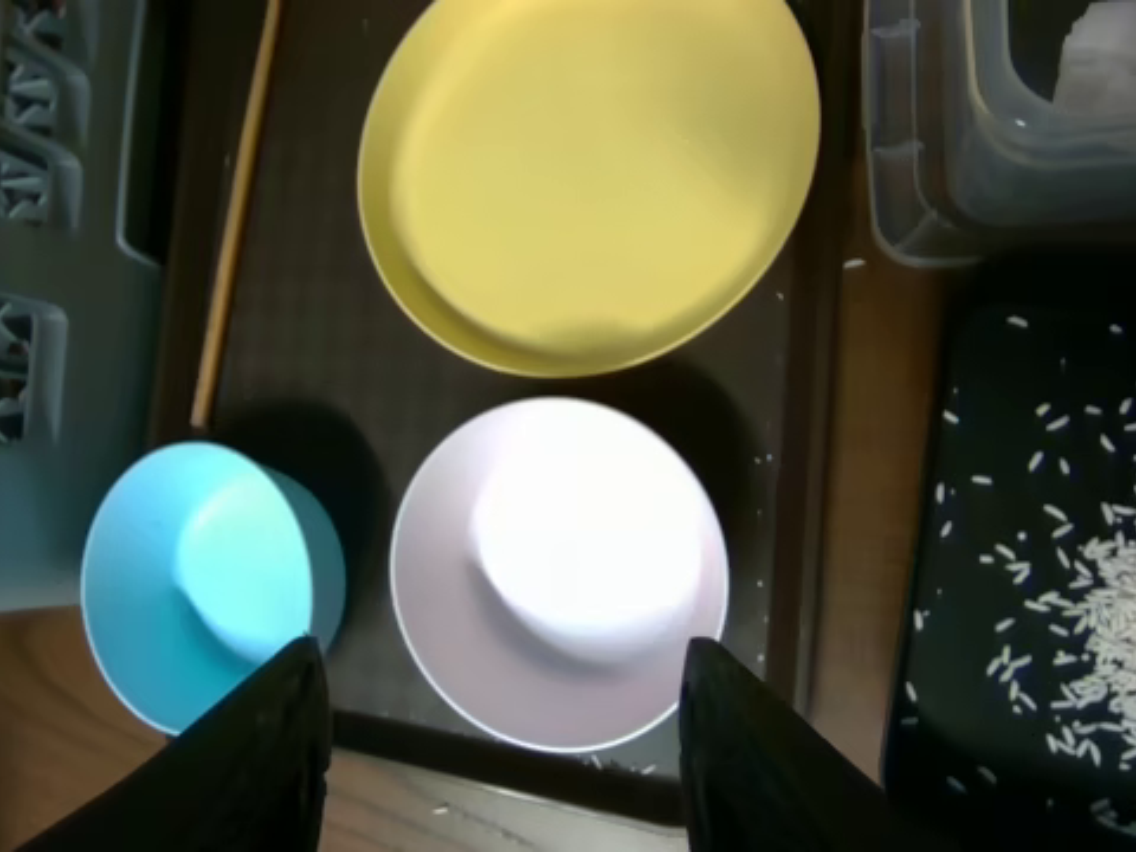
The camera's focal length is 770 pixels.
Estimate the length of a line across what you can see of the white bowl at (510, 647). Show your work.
Real size ≈ 12.1 cm
Edge pixels: (469, 717), (645, 426)
Apparent size = √((645 - 469)² + (717 - 426)²) = 340 px
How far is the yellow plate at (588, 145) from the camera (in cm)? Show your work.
Real size ≈ 18.0 cm
Edge pixels: (360, 188), (805, 188)
Apparent size = 805 - 360 = 445 px
Depth = focal length × real size / apparent size = 770 × 18.0 / 445 = 31.1 cm
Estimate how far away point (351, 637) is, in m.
0.34
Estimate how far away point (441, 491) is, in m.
0.29
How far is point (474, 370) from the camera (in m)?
0.33
